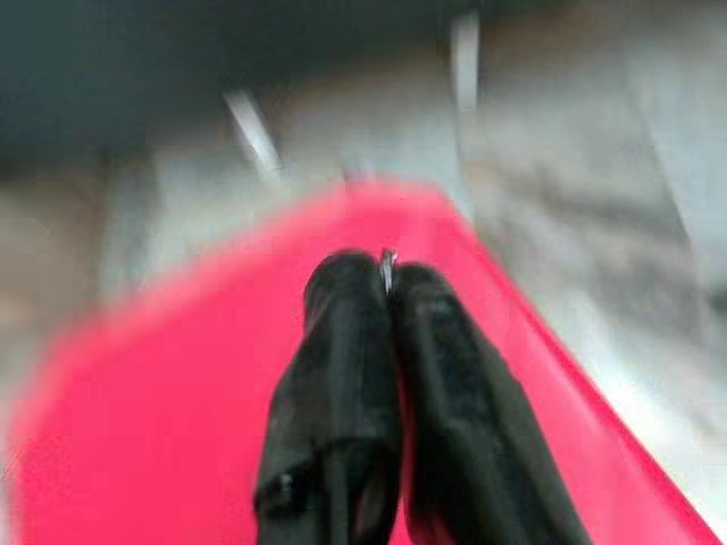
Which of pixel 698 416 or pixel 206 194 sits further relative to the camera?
pixel 206 194

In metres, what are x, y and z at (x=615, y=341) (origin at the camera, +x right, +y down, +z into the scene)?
(0.349, 0.101, 0.621)

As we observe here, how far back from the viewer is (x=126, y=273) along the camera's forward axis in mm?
848

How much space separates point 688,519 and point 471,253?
0.13 metres

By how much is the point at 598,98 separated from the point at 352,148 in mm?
460

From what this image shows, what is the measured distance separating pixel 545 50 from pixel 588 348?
61.3cm

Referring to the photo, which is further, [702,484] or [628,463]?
[702,484]

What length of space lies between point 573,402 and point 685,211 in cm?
67.7

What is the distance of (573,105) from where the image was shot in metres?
0.83

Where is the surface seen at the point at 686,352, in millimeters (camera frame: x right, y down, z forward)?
(430, 112, 596)

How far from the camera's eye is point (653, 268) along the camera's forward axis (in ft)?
2.16

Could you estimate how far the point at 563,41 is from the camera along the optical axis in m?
0.90

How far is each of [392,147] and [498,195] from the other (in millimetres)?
220

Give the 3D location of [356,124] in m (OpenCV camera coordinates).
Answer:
(-0.009, -0.284, 0.904)

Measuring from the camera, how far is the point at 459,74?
82.4 centimetres

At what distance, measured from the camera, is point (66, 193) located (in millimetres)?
830

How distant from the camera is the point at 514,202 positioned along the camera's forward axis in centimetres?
76.3

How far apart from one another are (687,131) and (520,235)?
1.148 ft

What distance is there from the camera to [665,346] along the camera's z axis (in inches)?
23.78

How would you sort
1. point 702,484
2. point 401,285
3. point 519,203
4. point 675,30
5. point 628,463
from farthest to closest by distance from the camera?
point 675,30 > point 519,203 > point 702,484 > point 628,463 > point 401,285

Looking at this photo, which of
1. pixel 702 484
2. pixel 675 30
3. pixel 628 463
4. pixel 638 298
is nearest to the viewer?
pixel 628 463

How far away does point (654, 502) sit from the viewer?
15.4 centimetres

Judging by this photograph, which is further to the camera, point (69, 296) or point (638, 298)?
point (69, 296)
